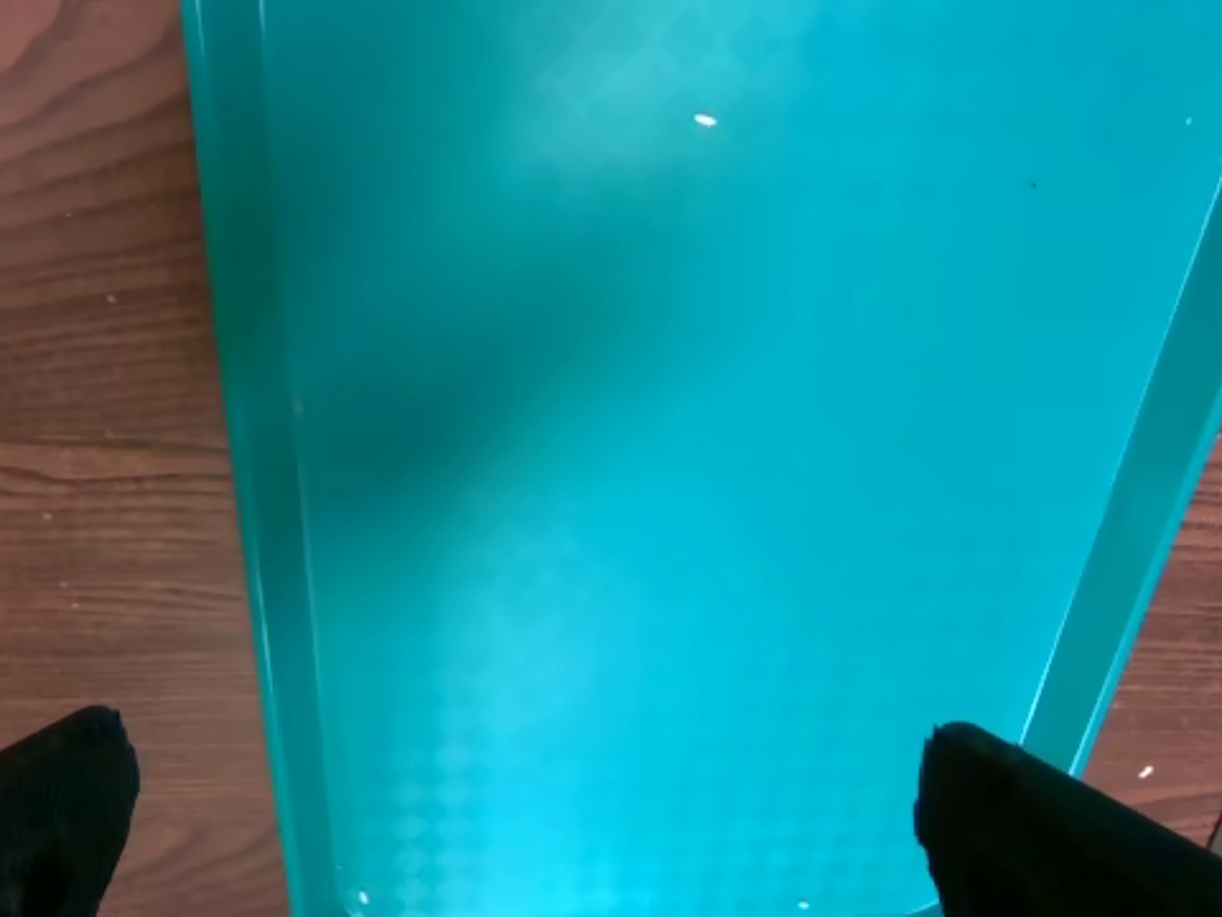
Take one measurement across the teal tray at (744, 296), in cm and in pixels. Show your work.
Physical size ≈ 30.1 cm
Opposite edges: (235, 458), (1202, 458)
Size in pixels = 1202 − 235 = 967 px
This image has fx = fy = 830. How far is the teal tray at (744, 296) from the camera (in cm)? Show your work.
Depth = focal length × physical size ÷ size in pixels = 830 × 30.1 ÷ 967 = 25.8 cm
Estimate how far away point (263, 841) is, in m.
0.324
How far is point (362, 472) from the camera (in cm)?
25.9
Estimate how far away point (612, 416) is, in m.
0.257
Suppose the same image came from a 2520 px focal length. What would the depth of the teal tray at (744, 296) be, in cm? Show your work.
Depth = focal length × physical size ÷ size in pixels = 2520 × 30.1 ÷ 967 = 78.4 cm
